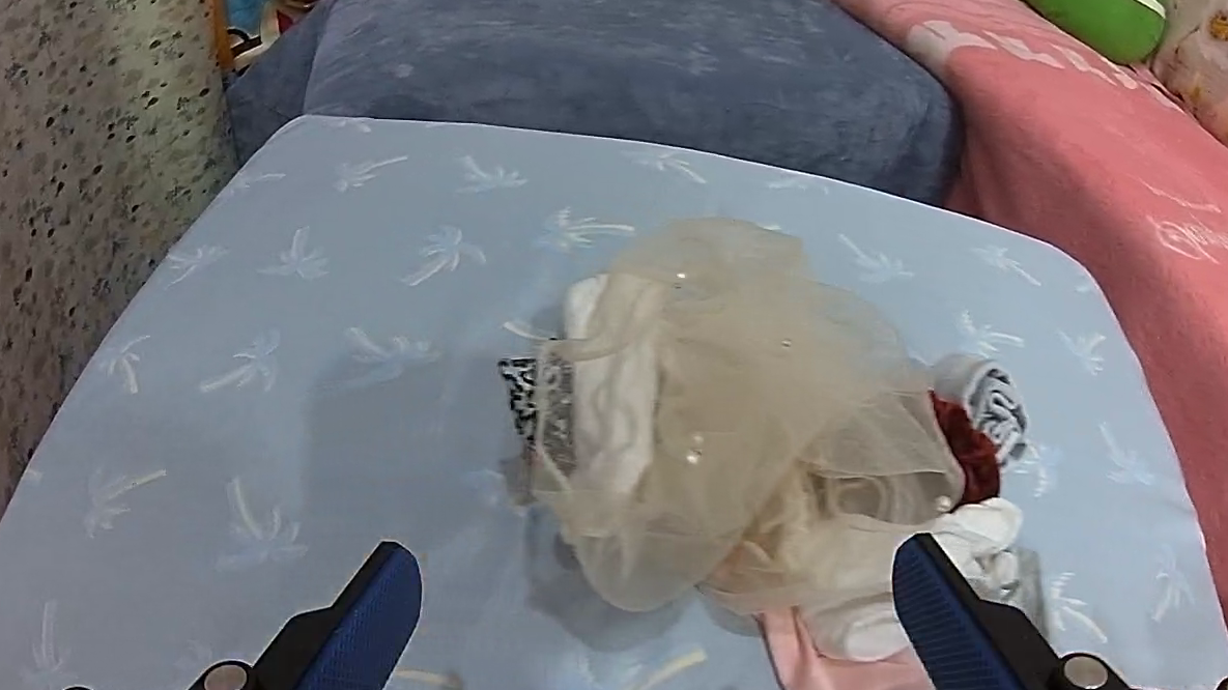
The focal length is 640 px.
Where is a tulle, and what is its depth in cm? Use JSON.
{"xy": [790, 402], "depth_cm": 18.4}
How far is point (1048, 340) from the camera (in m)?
0.363
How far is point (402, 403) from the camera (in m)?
0.272
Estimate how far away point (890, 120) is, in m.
0.639
